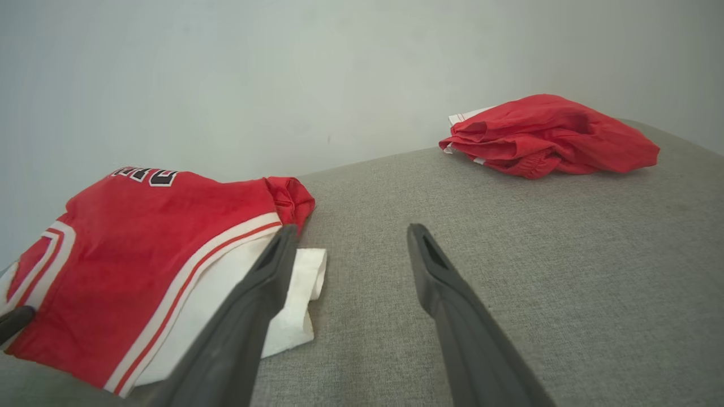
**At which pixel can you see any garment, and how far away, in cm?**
(141,249), 19 cm

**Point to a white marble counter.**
I can't tell, because I don't see any white marble counter.

